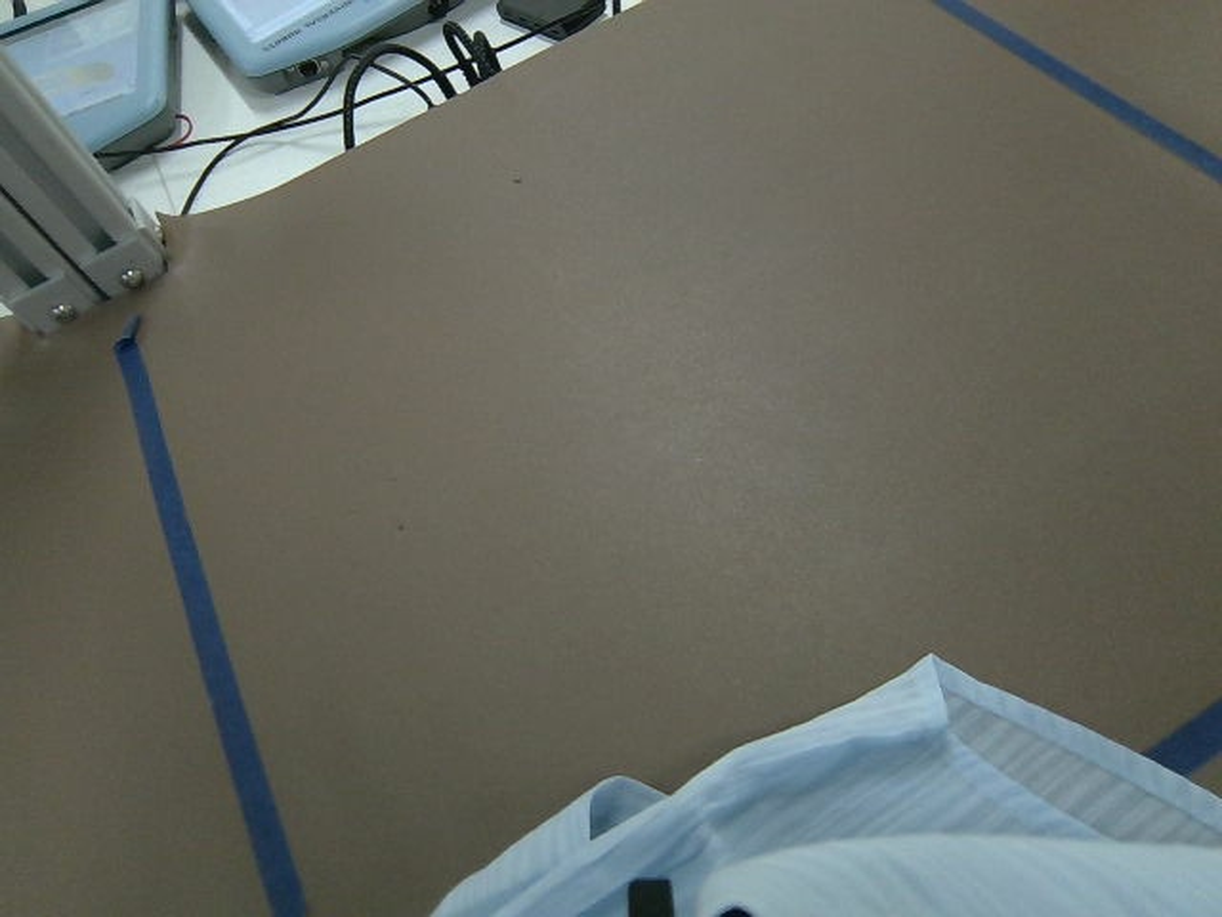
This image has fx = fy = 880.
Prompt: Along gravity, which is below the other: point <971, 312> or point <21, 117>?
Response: Point <971, 312> is lower.

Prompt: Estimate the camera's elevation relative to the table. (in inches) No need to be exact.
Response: The camera is at 10 inches.

